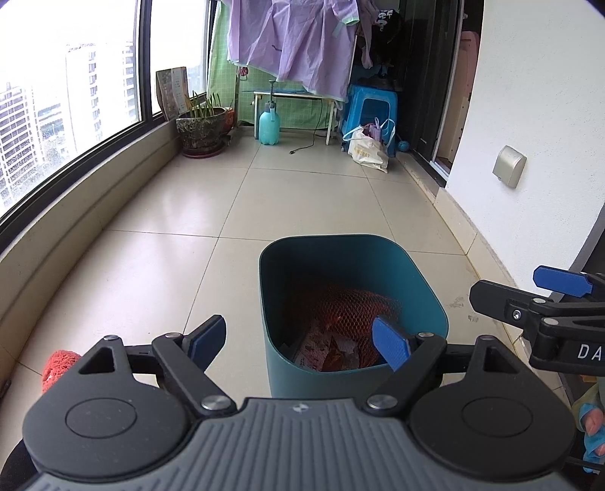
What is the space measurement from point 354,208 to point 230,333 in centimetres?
67.8

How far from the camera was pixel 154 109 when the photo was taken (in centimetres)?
117.9

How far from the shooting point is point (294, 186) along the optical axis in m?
1.152

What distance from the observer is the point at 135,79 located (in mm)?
958

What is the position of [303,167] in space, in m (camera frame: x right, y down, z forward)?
(0.000, -0.401, 1.325)

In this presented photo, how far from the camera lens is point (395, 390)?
6.2 centimetres

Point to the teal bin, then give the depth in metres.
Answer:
(427,298), 0.336 metres

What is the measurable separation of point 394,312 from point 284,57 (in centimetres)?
142.1

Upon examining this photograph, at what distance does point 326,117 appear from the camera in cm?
161.5

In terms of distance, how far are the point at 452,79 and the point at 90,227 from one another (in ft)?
5.607

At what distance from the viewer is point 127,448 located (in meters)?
0.036

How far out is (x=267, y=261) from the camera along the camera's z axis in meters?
0.370

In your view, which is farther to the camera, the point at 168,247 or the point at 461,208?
the point at 461,208

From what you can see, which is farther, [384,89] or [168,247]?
[384,89]

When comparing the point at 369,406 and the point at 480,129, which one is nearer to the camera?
the point at 369,406

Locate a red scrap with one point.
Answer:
(56, 368)

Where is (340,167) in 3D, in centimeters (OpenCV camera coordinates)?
(18.4, -41.4, 136.1)

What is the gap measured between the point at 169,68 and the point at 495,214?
66.80 inches

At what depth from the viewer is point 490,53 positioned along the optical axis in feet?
2.022
